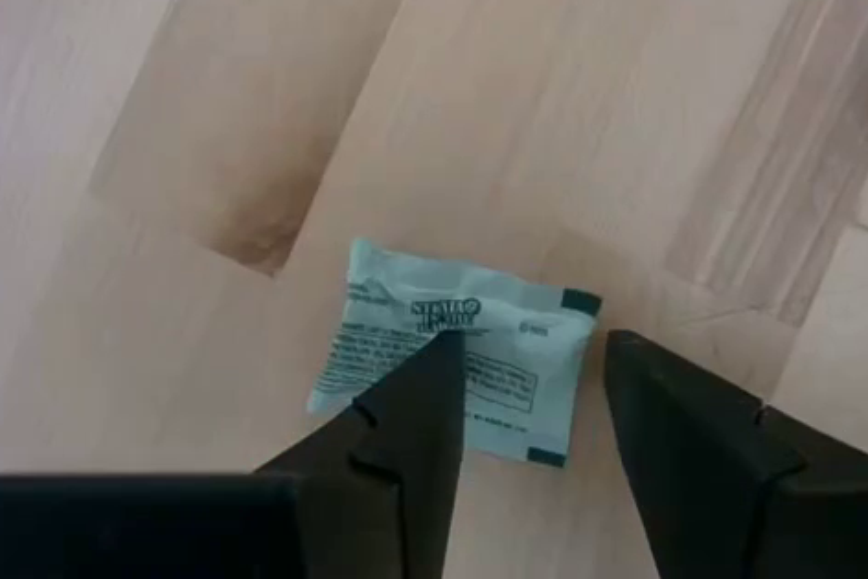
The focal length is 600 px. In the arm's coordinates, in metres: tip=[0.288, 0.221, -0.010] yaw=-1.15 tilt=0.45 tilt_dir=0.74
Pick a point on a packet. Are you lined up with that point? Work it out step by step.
Packet: at (495, 331)
Where the gripper would land: (534, 352)
Offset right in the image ≈ -0.007 m
Offset up in the image ≈ 0.004 m
Image right, in the arm's axes = (cos(yaw), sin(yaw)) = (cos(-1.15), sin(-1.15)) = (0.408, -0.913)
Image up, in the arm's axes = (-sin(yaw), cos(yaw)) = (0.913, 0.408)
Move = offset right × image right + offset up × image up = -0.007 × (0.408, -0.913) + 0.004 × (0.913, 0.408) = (0.001, 0.008) m
New position = tip + move = (0.288, 0.221) + (0.001, 0.008) = (0.289, 0.229) m
Distance to move = √(0.001² + 0.008²) = 0.008 m
Lined up (within 0.02 m)? 0.008 < 0.02, so yes
